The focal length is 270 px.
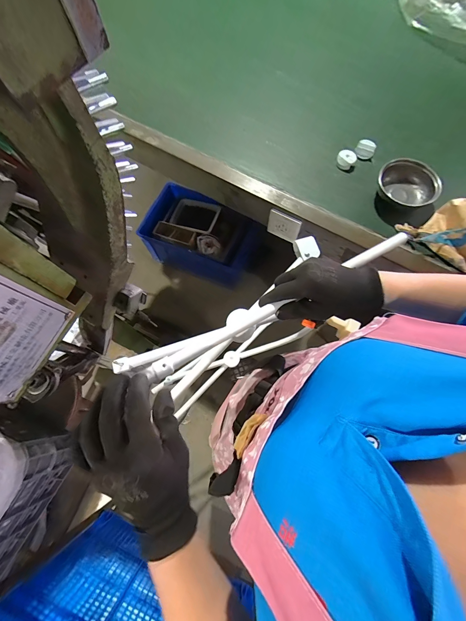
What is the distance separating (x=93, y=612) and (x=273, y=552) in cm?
91.6

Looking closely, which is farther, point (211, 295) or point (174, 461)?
point (211, 295)

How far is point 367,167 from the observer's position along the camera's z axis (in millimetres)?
742

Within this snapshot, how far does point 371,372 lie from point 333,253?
0.569m

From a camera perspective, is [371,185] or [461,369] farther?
[371,185]

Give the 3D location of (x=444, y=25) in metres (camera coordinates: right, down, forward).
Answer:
(0.663, -0.895, 0.852)

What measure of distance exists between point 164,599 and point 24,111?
1.309ft

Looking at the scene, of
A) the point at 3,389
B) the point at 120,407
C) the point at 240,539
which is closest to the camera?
the point at 3,389

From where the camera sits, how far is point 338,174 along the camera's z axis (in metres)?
0.745

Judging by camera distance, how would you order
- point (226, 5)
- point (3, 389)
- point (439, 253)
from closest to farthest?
point (3, 389) → point (439, 253) → point (226, 5)

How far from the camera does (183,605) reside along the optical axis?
255 mm

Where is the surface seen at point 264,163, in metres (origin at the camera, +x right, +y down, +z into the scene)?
(0.088, -0.409, 0.756)

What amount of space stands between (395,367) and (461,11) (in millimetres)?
1200

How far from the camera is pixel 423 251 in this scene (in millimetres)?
644

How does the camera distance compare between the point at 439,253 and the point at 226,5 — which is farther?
the point at 226,5

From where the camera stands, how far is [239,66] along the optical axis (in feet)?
4.355

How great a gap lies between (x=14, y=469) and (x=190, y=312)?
125.1cm

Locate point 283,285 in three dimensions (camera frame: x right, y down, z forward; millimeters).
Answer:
(66, -33, 355)

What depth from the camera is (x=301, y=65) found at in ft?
3.611

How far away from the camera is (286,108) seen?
2.827ft

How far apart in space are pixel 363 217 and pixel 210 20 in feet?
4.176

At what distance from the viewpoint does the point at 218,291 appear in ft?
5.326

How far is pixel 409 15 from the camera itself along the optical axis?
945 millimetres
